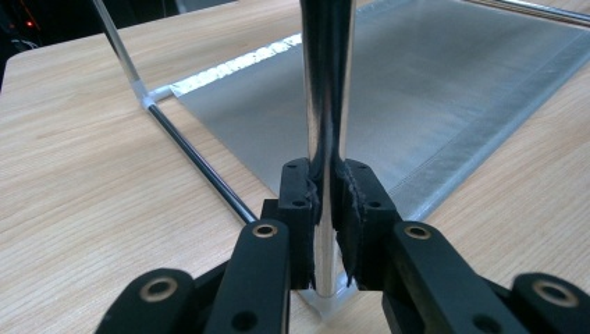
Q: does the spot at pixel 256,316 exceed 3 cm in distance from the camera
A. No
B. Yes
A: B
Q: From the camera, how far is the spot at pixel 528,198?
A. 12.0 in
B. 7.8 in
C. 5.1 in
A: B
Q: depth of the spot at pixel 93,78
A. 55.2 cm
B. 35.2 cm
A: B
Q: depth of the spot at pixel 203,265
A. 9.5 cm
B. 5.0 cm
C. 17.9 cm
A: C
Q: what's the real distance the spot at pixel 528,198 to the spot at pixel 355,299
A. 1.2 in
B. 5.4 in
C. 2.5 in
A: B
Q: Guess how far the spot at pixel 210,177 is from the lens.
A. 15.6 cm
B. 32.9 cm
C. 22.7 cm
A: C
